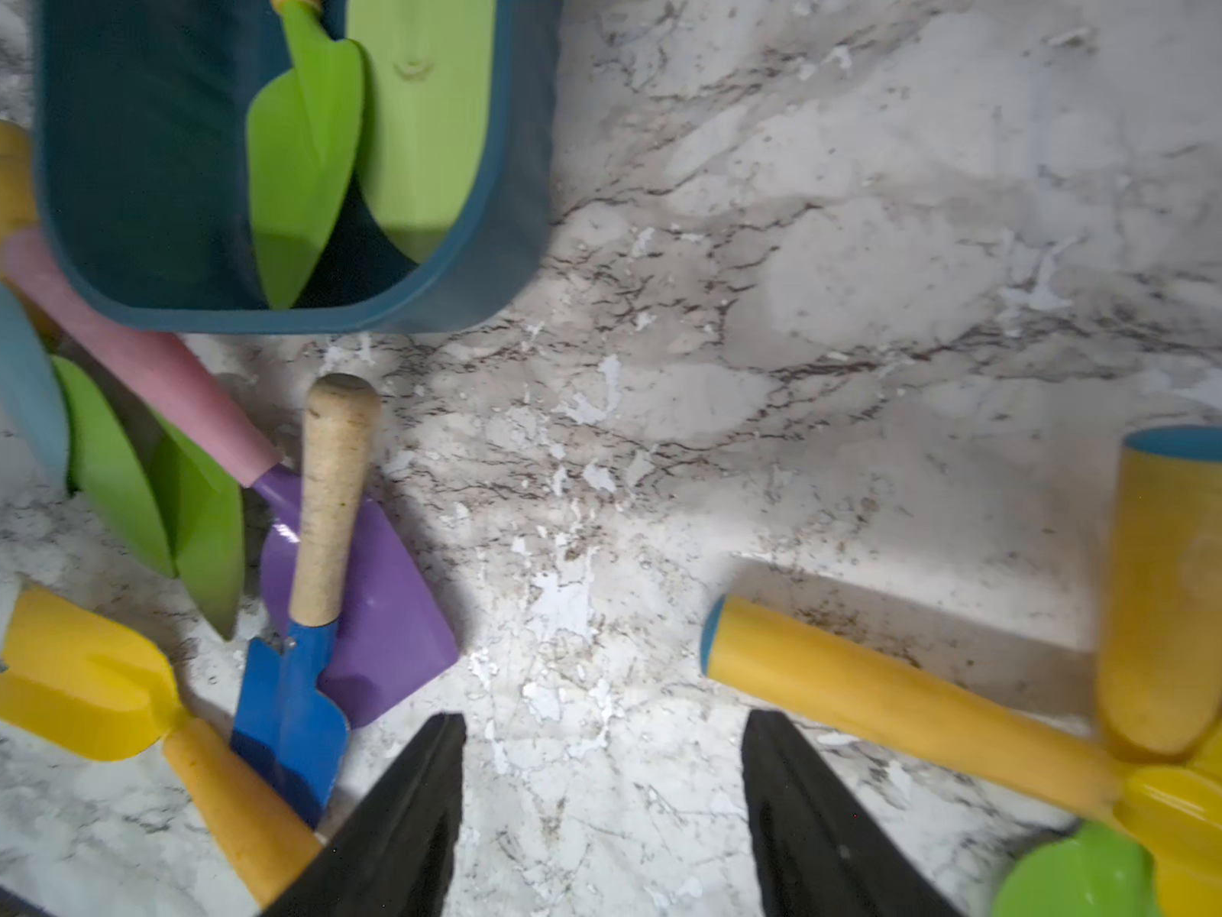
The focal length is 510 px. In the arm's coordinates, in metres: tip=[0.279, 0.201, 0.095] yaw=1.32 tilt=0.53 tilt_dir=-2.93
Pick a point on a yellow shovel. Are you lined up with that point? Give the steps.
Yellow shovel: at (80, 682)
Where the gripper would land: (656, 611)
Offset right in the picture ≈ -0.272 m
Offset up in the picture ≈ -0.052 m
Picture right, in the arm's axes = (cos(yaw), sin(yaw)) = (cos(1.32), sin(1.32)) = (0.248, 0.969)
Picture up, in the arm's axes = (-sin(yaw), cos(yaw)) = (-0.969, 0.248)
Move = offset right × picture right + offset up × picture up = -0.272 × (0.248, 0.969) + (-0.052) × (-0.969, 0.248) = (-0.017, -0.276) m
New position = tip + move = (0.279, 0.201) + (-0.017, -0.276) = (0.262, -0.075) m
Length of the move = √((-0.017)² + (-0.276)²) = 0.277 m
Lined up (within 0.02 m)? 0.277 ≥ 0.02, so no
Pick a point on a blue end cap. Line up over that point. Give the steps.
Blue end cap: at (1180, 447)
Where the gripper would land: (656, 611)
Offset right in the picture ≈ 0.126 m
Offset up in the picture ≈ 0.054 m
Picture right, in the arm's axes = (cos(yaw), sin(yaw)) = (cos(1.32), sin(1.32)) = (0.248, 0.969)
Picture up, in the arm's axes = (-sin(yaw), cos(yaw)) = (-0.969, 0.248)
Move = offset right × picture right + offset up × picture up = 0.126 × (0.248, 0.969) + 0.054 × (-0.969, 0.248) = (-0.021, 0.135) m
New position = tip + move = (0.279, 0.201) + (-0.021, 0.135) = (0.258, 0.336) m
Length of the move = √((-0.021)² + 0.135²) = 0.137 m
Lined up already (within 0.02 m)? 0.137 ≥ 0.02, so no
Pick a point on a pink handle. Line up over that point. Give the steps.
Pink handle: at (152, 361)
Where the gripper would land: (656, 611)
Offset right in the picture ≈ -0.164 m
Offset up in the picture ≈ 0.079 m
Picture right, in the arm's axes = (cos(yaw), sin(yaw)) = (cos(1.32), sin(1.32)) = (0.248, 0.969)
Picture up, in the arm's axes = (-sin(yaw), cos(yaw)) = (-0.969, 0.248)
Move = offset right × picture right + offset up × picture up = -0.164 × (0.248, 0.969) + 0.079 × (-0.969, 0.248) = (-0.117, -0.139) m
New position = tip + move = (0.279, 0.201) + (-0.117, -0.139) = (0.162, 0.062) m
Length of the move = √((-0.117)² + (-0.139)²) = 0.182 m
Lined up already (within 0.02 m)? 0.182 ≥ 0.02, so no
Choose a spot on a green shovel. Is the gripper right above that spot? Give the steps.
Green shovel: at (305, 116)
Where the gripper would land: (656, 611)
Offset right in the picture ≈ -0.136 m
Offset up in the picture ≈ 0.174 m
Picture right, in the arm's axes = (cos(yaw), sin(yaw)) = (cos(1.32), sin(1.32)) = (0.248, 0.969)
Picture up, in the arm's axes = (-sin(yaw), cos(yaw)) = (-0.969, 0.248)
Move = offset right × picture right + offset up × picture up = -0.136 × (0.248, 0.969) + 0.174 × (-0.969, 0.248) = (-0.202, -0.089) m
New position = tip + move = (0.279, 0.201) + (-0.202, -0.089) = (0.077, 0.112) m
Length of the move = √((-0.202)² + (-0.089)²) = 0.221 m
Lined up (within 0.02 m)? 0.221 ≥ 0.02, so no
